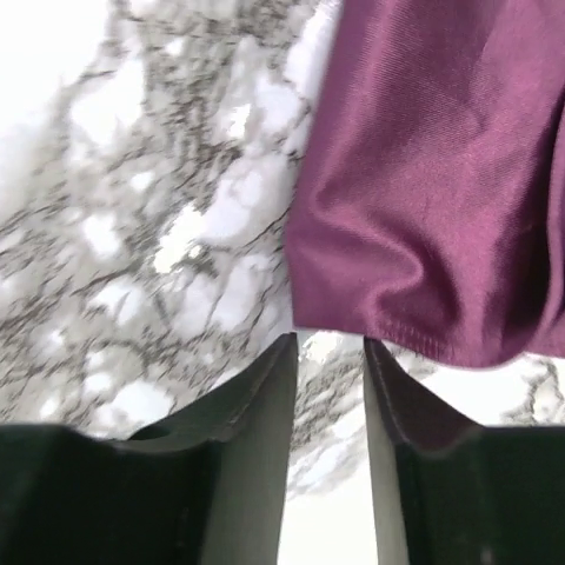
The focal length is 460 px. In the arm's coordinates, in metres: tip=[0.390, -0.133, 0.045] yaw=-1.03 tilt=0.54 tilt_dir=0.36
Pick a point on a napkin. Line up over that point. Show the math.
Napkin: at (473, 177)
Where the gripper would land: (323, 322)
Gap right in the image ≈ 0.052 m
Gap up in the image ≈ 0.050 m
Image right, in the arm's axes = (cos(yaw), sin(yaw)) = (cos(-1.03), sin(-1.03)) = (0.515, -0.857)
Image up, in the arm's axes = (-sin(yaw), cos(yaw)) = (0.857, 0.515)
Move = gap right * image right + gap up * image up = 0.052 * (0.515, -0.857) + 0.050 * (0.857, 0.515) = (0.070, -0.019) m
Goal = tip + move = (0.390, -0.133) + (0.070, -0.019) = (0.460, -0.152) m
Length of the move = sqrt(0.070^2 + (-0.019)^2) = 0.073 m
Already lined up (within 0.02 m)? 0.073 >= 0.02, so no
